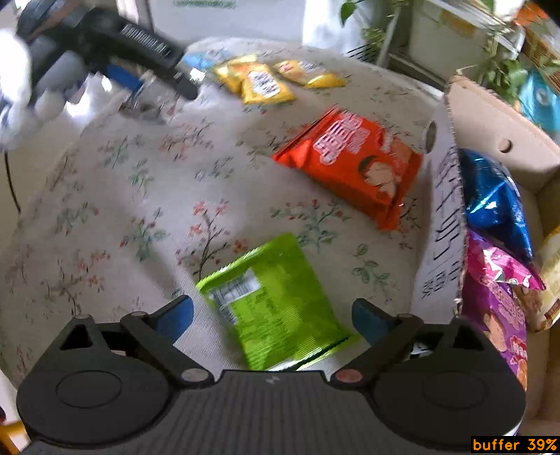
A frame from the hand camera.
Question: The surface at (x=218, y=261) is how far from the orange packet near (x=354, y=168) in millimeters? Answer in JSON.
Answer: {"answer_mm": 117}

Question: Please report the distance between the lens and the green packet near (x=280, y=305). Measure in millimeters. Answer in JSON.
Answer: {"answer_mm": 156}

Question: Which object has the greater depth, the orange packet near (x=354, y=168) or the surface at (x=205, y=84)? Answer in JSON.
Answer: {"answer": "surface at (x=205, y=84)"}

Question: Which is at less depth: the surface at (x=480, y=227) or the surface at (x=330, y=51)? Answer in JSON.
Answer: {"answer": "surface at (x=480, y=227)"}

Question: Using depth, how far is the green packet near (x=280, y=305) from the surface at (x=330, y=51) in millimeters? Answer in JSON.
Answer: {"answer_mm": 401}

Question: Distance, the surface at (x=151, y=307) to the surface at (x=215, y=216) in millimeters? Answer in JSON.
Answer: {"answer_mm": 80}

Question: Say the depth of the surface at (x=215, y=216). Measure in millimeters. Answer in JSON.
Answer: {"answer_mm": 188}

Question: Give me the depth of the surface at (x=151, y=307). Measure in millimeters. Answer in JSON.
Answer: {"answer_mm": 159}

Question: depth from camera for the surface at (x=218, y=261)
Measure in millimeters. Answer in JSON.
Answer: {"answer_mm": 174}

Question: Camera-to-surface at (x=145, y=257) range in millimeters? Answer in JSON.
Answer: {"answer_mm": 173}

